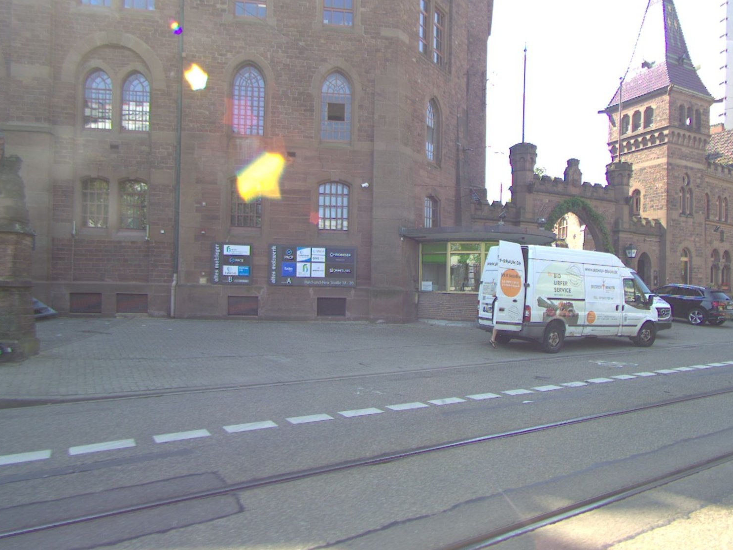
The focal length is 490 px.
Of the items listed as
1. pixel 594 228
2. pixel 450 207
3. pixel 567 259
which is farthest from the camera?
pixel 594 228

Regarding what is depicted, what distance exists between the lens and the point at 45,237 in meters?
15.6

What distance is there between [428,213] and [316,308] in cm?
612

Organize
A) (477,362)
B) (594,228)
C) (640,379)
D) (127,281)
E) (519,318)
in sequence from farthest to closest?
1. (594,228)
2. (127,281)
3. (519,318)
4. (477,362)
5. (640,379)

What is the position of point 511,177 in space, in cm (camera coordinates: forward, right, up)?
(2294, 683, 438)

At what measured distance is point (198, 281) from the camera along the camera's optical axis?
16.1 meters

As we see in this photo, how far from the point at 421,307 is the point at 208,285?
24.0 feet

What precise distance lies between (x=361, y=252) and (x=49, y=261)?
10234mm

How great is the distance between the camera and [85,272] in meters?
16.0

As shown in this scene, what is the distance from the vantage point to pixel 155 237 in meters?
16.2

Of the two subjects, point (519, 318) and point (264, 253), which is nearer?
point (519, 318)

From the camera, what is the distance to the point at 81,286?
15.8 metres

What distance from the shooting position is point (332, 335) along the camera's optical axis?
13.2 metres

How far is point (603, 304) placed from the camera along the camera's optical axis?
42.6 ft

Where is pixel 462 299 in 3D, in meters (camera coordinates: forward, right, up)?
(16.44, 3.24, -0.78)

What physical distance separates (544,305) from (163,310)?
12.0m

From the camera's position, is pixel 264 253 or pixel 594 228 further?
pixel 594 228

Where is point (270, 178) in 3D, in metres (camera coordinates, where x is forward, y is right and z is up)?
(16.52, -3.26, 3.14)

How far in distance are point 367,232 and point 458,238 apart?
310 cm

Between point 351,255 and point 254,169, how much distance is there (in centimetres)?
431

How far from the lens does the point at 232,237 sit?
16344mm

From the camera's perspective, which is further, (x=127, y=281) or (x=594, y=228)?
(x=594, y=228)

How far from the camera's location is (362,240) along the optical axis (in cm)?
1695
